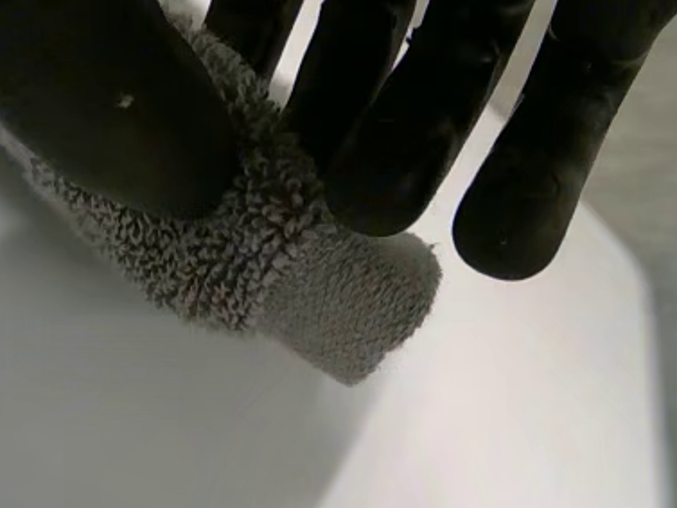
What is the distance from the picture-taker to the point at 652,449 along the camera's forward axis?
0.381m

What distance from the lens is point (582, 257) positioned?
499 millimetres

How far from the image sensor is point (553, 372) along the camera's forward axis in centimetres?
34.9

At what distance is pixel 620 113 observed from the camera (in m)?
0.584

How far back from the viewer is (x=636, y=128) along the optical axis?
584mm
